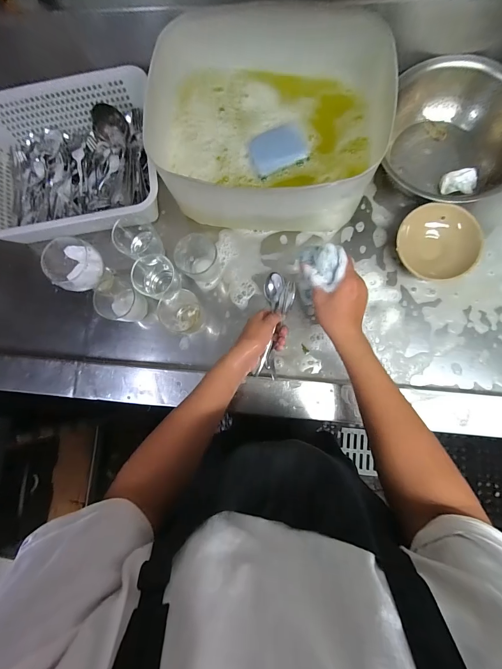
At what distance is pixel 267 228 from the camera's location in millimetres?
622

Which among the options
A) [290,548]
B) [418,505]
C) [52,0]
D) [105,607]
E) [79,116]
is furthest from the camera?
[79,116]

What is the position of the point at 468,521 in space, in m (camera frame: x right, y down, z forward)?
(0.215, 0.185, 0.305)

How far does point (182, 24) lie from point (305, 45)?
0.714 feet

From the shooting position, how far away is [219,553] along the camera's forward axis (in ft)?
0.813

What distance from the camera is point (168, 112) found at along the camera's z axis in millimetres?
533

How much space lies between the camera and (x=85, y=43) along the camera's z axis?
23.35 inches

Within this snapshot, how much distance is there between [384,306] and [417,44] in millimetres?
499

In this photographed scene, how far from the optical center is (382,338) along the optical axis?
0.584 m

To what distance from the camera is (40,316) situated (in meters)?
0.638

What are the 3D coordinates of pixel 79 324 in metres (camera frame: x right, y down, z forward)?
(-0.357, -0.021, 0.635)

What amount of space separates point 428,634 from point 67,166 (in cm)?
84.7

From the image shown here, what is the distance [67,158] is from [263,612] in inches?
31.18

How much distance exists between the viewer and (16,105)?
1.992 feet

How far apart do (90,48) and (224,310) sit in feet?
1.893

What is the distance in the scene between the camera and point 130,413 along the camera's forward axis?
112.1 cm

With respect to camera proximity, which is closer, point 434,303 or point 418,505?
point 418,505

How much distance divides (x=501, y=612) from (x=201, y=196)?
2.040ft

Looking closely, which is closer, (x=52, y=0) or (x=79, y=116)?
(x=52, y=0)

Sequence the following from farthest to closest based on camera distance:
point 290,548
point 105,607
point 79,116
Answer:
point 79,116 → point 290,548 → point 105,607

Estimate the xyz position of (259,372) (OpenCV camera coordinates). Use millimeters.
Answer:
(16, 72, 575)

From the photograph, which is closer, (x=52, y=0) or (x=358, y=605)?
(x=358, y=605)

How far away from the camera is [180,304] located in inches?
24.47
